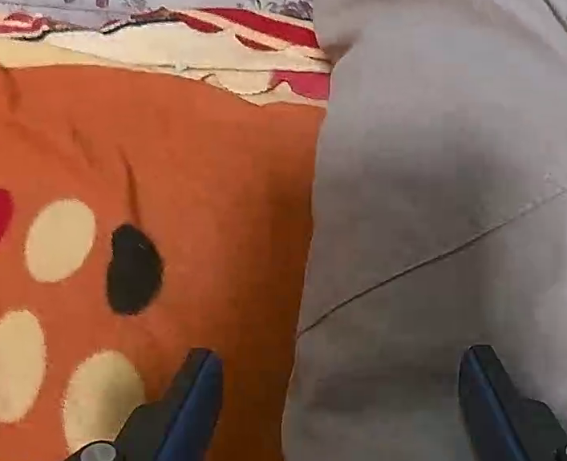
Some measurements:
<question>Pick the nearer of the orange blanket seen at <45, 155> and the surface at <253, 22>. (Use none if it's out of view.)</question>
<answer>the orange blanket seen at <45, 155></answer>
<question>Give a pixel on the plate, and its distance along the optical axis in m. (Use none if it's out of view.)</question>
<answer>none</answer>
<question>Which has the lower depth value, the surface at <257, 390> or the surface at <97, 135>?</question>
<answer>the surface at <257, 390></answer>
